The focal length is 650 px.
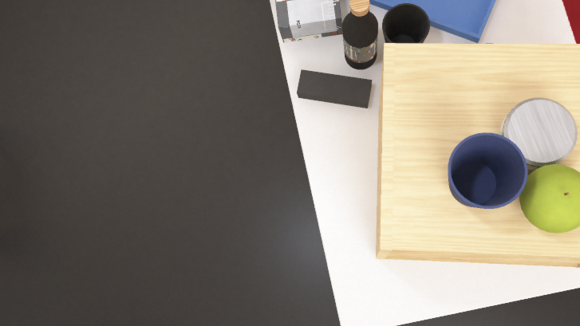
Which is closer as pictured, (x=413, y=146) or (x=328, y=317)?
(x=413, y=146)

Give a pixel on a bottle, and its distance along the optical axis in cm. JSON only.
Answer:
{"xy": [360, 33], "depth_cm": 105.1}

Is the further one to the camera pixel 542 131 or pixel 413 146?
pixel 413 146

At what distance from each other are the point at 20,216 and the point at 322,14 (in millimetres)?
1433

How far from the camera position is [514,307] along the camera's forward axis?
191.4cm

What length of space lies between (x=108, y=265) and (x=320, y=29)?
1233 mm

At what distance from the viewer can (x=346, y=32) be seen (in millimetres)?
1066

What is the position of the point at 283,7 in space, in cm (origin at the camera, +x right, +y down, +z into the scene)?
(-1.1, -27.9, 116.2)

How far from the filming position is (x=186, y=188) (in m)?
2.090

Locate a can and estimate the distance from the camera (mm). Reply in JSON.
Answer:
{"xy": [541, 131], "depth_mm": 774}

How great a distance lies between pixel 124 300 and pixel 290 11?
1246 mm

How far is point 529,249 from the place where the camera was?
0.786 meters

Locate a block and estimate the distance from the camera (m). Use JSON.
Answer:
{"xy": [334, 88], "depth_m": 1.171}

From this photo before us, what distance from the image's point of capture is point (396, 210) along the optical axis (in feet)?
2.663

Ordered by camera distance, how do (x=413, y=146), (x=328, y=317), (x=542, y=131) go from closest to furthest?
(x=542, y=131), (x=413, y=146), (x=328, y=317)

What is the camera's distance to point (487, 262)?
1.105m

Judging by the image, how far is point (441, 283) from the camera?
112.2 cm

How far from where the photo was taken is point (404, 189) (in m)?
0.815

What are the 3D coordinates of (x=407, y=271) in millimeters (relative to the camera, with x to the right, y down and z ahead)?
(204, 188, 1132)

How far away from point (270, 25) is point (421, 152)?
1.428 meters
